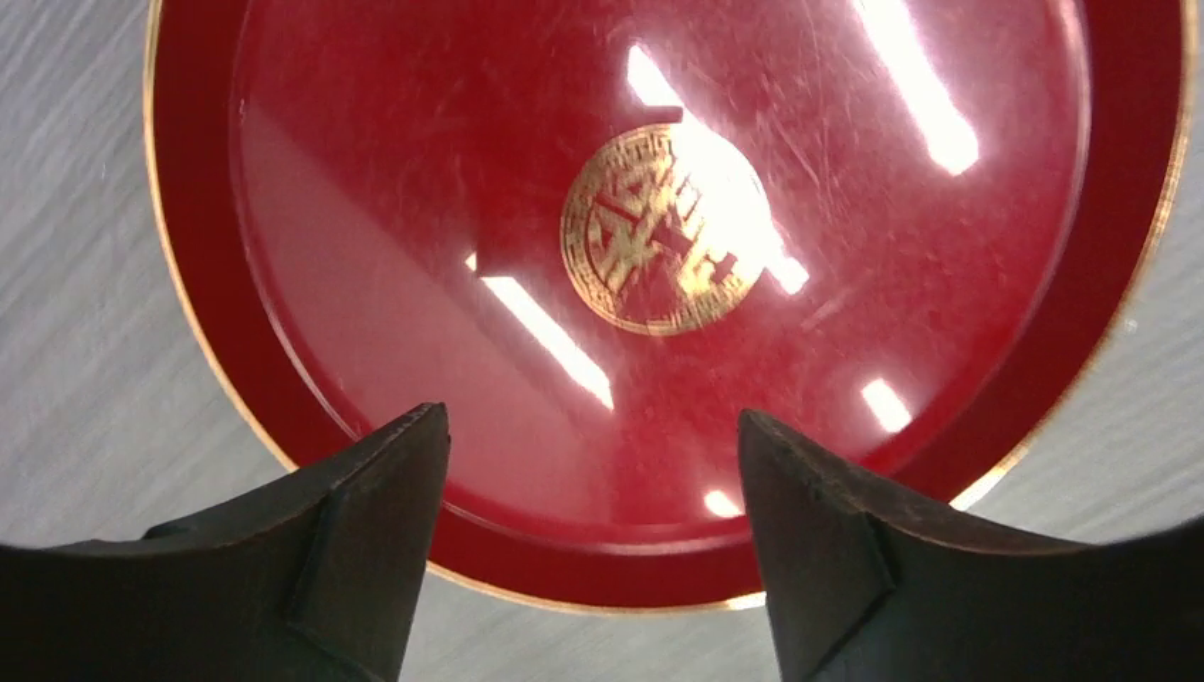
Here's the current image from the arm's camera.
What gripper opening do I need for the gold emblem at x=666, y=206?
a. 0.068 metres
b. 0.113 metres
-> a
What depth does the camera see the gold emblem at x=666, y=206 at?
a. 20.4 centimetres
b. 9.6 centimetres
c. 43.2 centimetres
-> a
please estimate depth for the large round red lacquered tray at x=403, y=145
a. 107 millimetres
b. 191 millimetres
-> b
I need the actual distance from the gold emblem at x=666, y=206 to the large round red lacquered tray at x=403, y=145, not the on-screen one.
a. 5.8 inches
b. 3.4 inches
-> b
